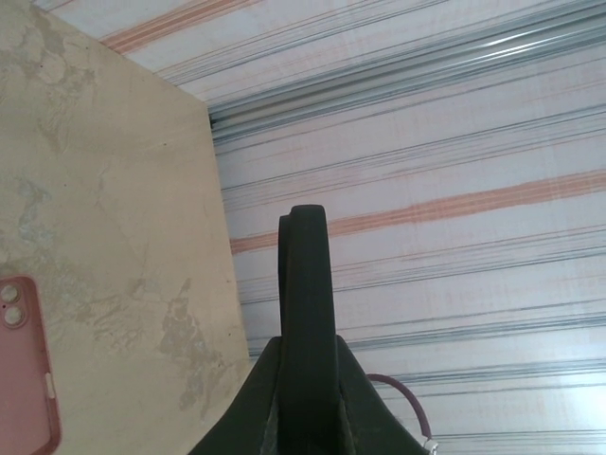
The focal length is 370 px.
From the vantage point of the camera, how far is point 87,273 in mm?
371

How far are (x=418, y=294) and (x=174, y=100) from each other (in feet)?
1.75

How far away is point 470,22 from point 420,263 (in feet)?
1.30

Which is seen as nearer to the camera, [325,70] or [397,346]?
[325,70]

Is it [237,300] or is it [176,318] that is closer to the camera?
[176,318]

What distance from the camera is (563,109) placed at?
1.988 feet

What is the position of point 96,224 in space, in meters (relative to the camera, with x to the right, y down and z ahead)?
(-0.217, -0.001, 0.392)

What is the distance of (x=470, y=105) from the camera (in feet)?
2.10

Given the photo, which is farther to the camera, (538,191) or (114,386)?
(538,191)

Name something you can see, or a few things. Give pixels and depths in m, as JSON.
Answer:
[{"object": "cased phone", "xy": [25, 379], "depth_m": 0.294}]

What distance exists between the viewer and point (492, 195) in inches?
25.07

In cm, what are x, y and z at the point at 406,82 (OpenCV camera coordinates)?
(19.3, -25.5, 65.9)

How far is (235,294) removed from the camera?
671mm

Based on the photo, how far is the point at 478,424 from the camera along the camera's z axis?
651 mm

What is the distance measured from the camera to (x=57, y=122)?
36.7 centimetres

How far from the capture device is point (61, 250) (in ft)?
1.13

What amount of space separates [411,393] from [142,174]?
1.937ft

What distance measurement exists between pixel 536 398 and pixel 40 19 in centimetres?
87.6
